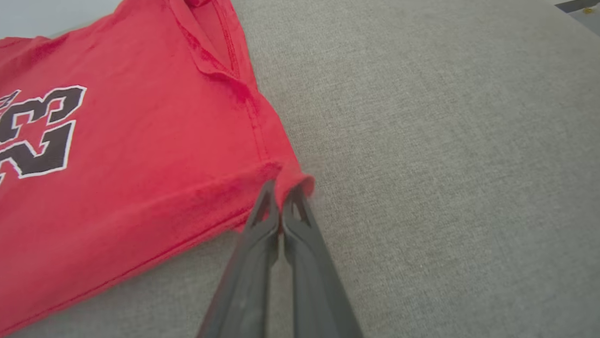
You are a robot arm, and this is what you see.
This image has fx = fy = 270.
For this image, determine the depth of the spot at (35, 191). About 166 millimetres.
Can you tell how far the spot at (220, 171) is from the camera? About 158 millimetres.
Distance of the spot at (503, 55) from the lens? About 191 millimetres.
Camera-to-spot at (369, 283) range? About 127 millimetres.
Under 200 millimetres from the camera, the spot at (378, 217)? Return a boolean. True
